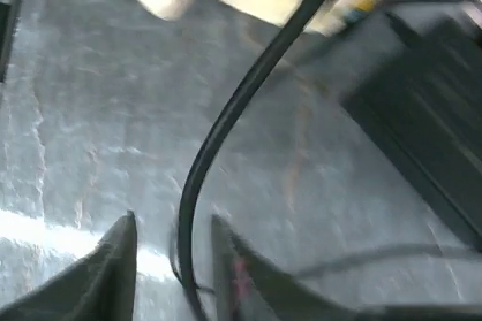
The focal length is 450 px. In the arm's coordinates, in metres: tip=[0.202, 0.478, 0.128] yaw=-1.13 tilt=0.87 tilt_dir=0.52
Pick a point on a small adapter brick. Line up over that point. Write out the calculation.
Small adapter brick: at (453, 131)
Going straight down, the gripper lands at: (193, 202)
Gap right in the picture ≈ 0.127 m
Gap up in the picture ≈ 0.036 m
Picture right, in the arm's axes = (cos(yaw), sin(yaw)) = (cos(-1.13), sin(-1.13)) = (0.427, -0.904)
Picture up, in the arm's axes = (-sin(yaw), cos(yaw)) = (0.904, 0.427)
Move = gap right * picture right + gap up * picture up = 0.127 * (0.427, -0.904) + 0.036 * (0.904, 0.427) = (0.087, -0.099) m
Goal = tip + move = (0.202, 0.478) + (0.087, -0.099) = (0.289, 0.379) m
Length of the move = sqrt(0.087^2 + (-0.099)^2) = 0.132 m
Lined up already (within 0.02 m)? 0.132 >= 0.02, so no
